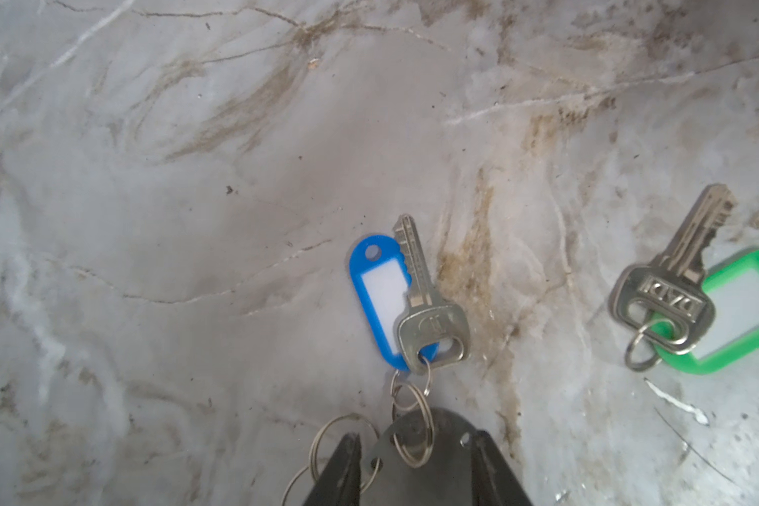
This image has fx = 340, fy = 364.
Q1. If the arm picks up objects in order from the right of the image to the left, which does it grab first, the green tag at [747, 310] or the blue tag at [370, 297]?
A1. the green tag

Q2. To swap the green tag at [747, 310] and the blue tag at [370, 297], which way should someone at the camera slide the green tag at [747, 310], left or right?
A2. left

